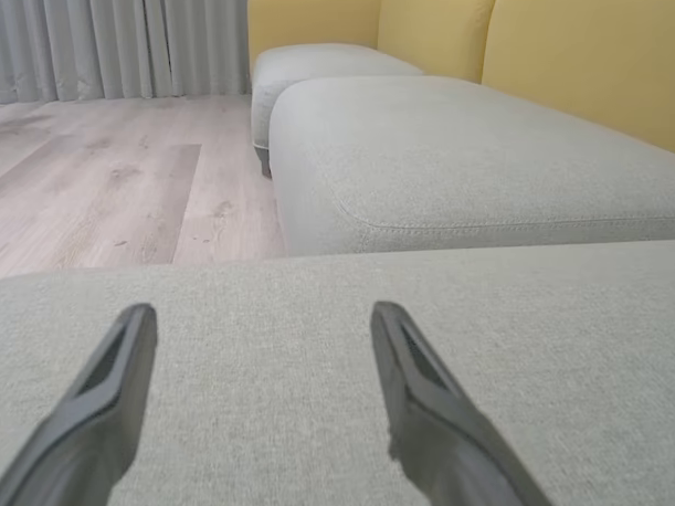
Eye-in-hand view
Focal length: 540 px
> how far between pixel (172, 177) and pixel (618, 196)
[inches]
59.6 inches or so.
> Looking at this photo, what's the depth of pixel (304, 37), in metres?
Around 2.798 metres.
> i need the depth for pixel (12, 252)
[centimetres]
It's roughly 126.0 centimetres from the lens.
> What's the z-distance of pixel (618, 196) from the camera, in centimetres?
Depth: 66.8 centimetres.
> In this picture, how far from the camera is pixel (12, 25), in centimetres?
It's 313.0 centimetres away.
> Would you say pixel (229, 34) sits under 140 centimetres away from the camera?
nope
